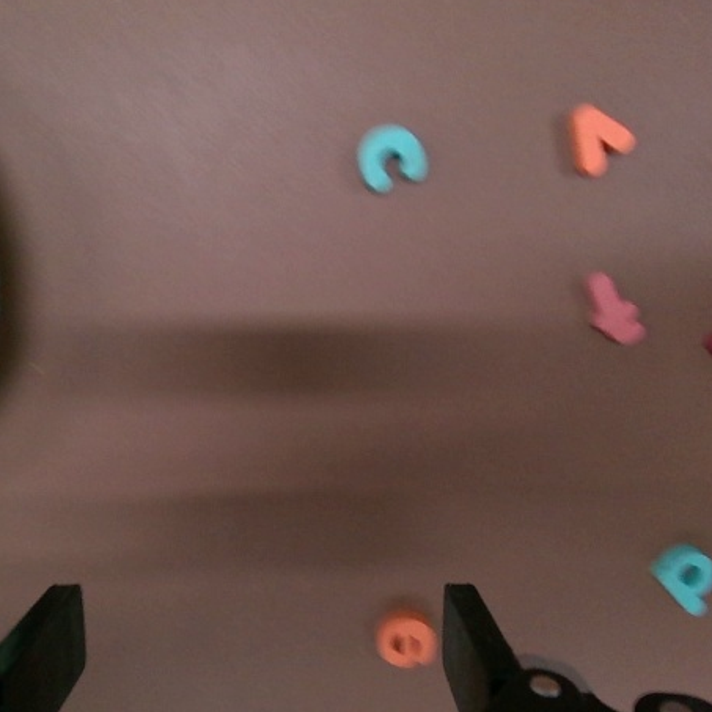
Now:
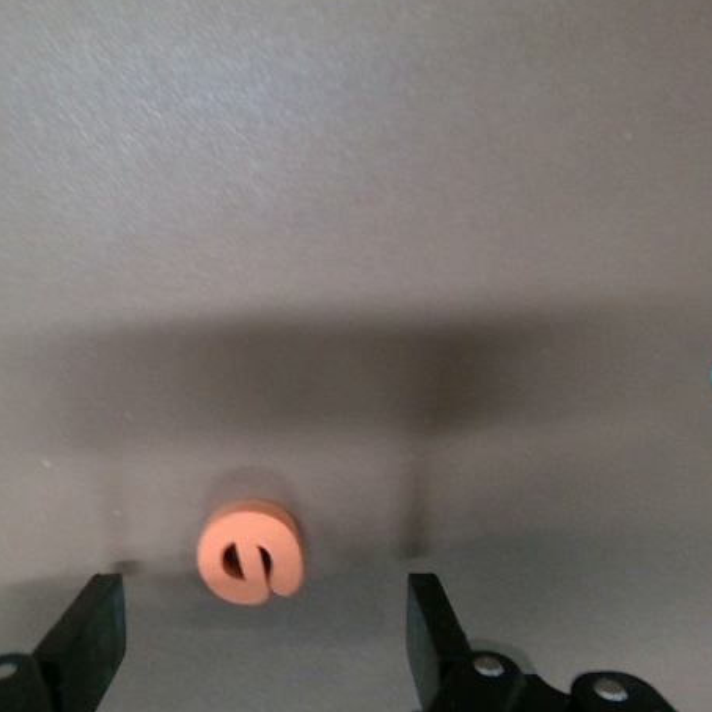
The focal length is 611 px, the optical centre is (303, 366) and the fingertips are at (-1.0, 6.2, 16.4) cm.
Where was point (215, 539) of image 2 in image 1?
[386, 632]
